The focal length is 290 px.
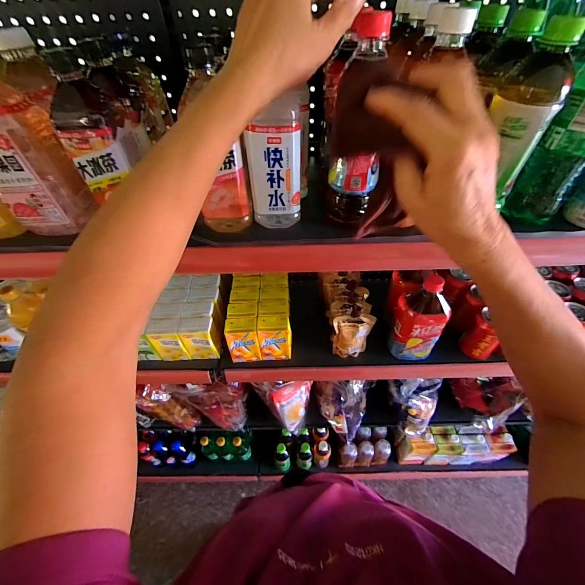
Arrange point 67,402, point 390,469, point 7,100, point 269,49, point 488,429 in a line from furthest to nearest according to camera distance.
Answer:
point 390,469, point 488,429, point 7,100, point 269,49, point 67,402

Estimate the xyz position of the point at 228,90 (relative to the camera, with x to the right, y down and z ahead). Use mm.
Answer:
(-45, -142, 203)

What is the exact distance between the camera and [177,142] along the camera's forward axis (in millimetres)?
207

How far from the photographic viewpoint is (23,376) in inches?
7.39

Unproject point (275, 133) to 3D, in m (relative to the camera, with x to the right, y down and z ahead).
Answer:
(-0.018, -0.176, 0.319)

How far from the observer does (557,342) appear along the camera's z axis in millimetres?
258

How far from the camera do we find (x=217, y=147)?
0.216m

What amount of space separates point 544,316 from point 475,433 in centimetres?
113.8

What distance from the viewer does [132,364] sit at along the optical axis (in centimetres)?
24.2

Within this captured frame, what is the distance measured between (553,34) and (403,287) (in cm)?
40.5

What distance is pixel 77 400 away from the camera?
19.1 cm

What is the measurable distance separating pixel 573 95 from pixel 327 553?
0.529 m

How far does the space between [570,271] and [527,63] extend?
59.8 centimetres

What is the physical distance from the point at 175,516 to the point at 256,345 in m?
1.372

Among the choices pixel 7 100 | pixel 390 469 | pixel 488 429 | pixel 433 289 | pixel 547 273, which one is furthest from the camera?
pixel 390 469

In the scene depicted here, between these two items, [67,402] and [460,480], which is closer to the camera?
[67,402]

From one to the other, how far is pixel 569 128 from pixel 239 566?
541mm

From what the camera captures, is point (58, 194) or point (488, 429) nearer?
point (58, 194)

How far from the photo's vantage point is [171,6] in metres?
0.430

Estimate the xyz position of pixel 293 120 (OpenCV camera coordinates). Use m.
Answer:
(0.001, -0.190, 0.319)

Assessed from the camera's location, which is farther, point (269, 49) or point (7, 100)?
point (7, 100)

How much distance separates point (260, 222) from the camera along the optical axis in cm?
41.3

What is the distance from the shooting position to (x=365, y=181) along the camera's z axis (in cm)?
35.4
